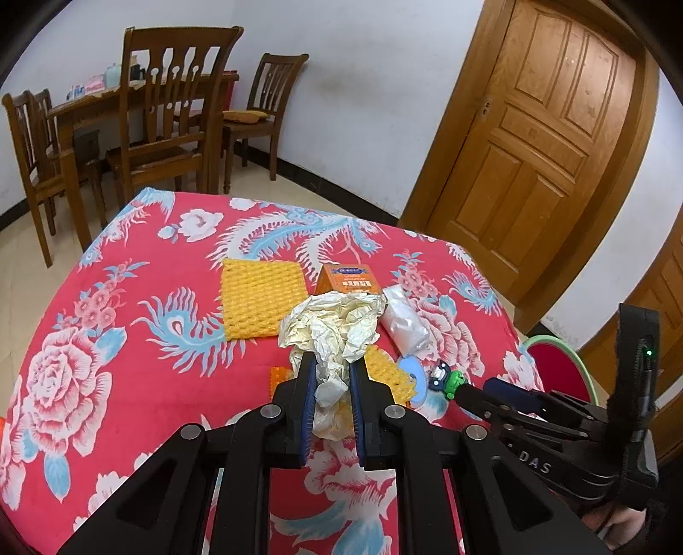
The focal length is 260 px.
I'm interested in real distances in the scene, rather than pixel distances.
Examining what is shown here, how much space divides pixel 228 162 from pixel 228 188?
17.2 cm

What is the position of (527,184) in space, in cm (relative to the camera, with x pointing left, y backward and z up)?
(-104.5, -106.5, 58.7)

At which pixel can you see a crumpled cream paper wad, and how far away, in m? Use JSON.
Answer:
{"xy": [337, 320], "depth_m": 0.127}

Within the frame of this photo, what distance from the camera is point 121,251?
0.224m

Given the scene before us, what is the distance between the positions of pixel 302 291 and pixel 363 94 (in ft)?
4.713

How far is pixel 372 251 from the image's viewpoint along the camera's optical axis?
33.9 centimetres

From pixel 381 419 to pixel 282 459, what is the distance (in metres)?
0.032

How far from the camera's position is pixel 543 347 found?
35.4 cm

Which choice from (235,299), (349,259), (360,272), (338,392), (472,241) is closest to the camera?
(338,392)

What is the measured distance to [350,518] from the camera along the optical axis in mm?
124

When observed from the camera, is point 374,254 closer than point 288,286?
No

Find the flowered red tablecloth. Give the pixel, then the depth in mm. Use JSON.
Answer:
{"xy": [127, 299], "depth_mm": 190}

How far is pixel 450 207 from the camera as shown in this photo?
1.432 metres

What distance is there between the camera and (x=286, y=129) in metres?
1.540

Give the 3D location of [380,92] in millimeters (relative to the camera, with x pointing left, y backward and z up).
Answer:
(-237, -1098, 1065)

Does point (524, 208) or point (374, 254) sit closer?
point (374, 254)

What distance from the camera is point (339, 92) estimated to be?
3.974 ft

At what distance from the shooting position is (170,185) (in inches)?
49.74

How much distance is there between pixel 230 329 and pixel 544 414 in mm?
261
